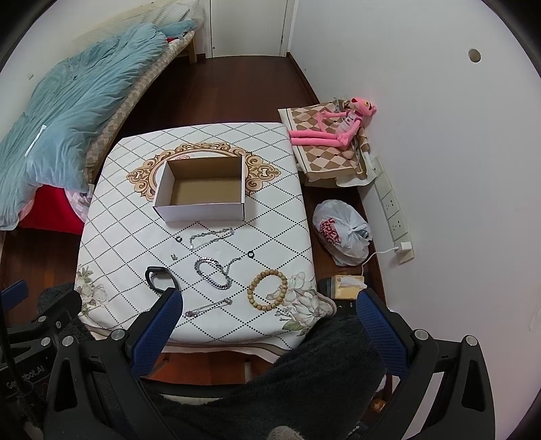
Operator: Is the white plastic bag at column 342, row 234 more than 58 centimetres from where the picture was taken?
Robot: yep
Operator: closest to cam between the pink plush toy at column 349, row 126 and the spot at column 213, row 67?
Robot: the pink plush toy at column 349, row 126
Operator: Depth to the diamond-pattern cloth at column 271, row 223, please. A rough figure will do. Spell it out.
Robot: forty-four centimetres
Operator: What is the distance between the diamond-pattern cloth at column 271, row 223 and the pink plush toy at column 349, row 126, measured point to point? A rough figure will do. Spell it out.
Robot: sixty-four centimetres
